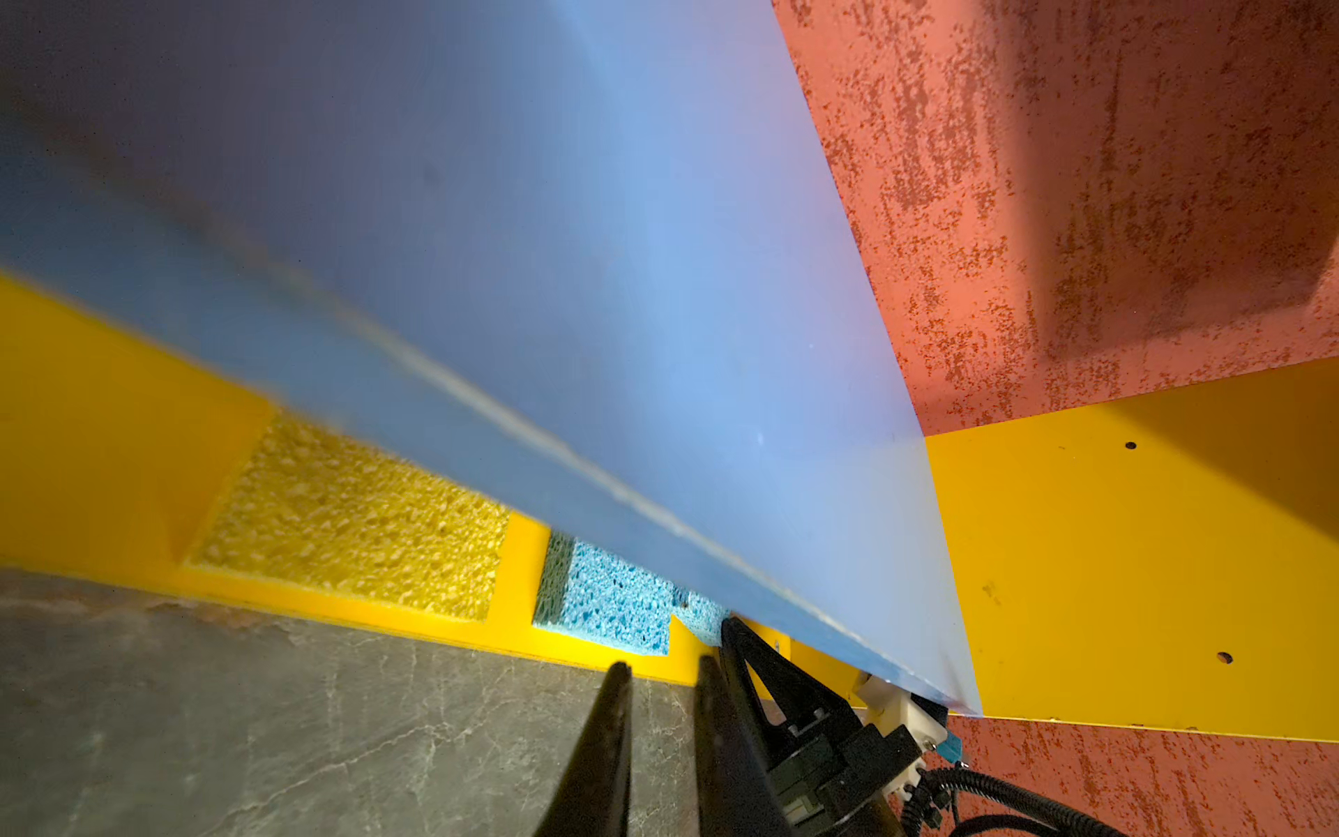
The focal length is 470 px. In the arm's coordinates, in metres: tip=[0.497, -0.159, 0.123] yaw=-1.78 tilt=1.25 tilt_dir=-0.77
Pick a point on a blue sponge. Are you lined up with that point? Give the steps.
Blue sponge: pixel (607, 602)
Where the gripper would land, going straight down: (369, 676)
Gap right in the image: about 0.077 m
Gap up in the image: about 0.026 m
Image right, in the arm's axes = (cos(yaw), sin(yaw)) = (cos(-1.78), sin(-1.78)) = (-0.208, -0.978)
Image up, in the arm's axes = (-sin(yaw), cos(yaw)) = (0.978, -0.208)
Move = gap right * image right + gap up * image up = 0.077 * (-0.208, -0.978) + 0.026 * (0.978, -0.208) = (0.009, -0.081) m
Target = tip + move = (0.497, -0.159) + (0.009, -0.081) = (0.506, -0.240) m
Distance to move = sqrt(0.009^2 + (-0.081)^2) = 0.081 m
Lined up (within 0.02 m)? 0.081 >= 0.02, so no
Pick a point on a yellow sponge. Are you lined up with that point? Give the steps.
Yellow sponge: pixel (332, 515)
Where the gripper would land, going straight down: (369, 676)
Gap right in the image: about -0.035 m
Gap up in the image: about 0.036 m
Image right, in the arm's axes = (cos(yaw), sin(yaw)) = (cos(-1.78), sin(-1.78)) = (-0.208, -0.978)
Image up, in the arm's axes = (-sin(yaw), cos(yaw)) = (0.978, -0.208)
Move = gap right * image right + gap up * image up = -0.035 * (-0.208, -0.978) + 0.036 * (0.978, -0.208) = (0.042, 0.027) m
Target = tip + move = (0.497, -0.159) + (0.042, 0.027) = (0.539, -0.132) m
Distance to move = sqrt(0.042^2 + 0.027^2) = 0.050 m
Lined up (within 0.02 m)? 0.050 >= 0.02, so no
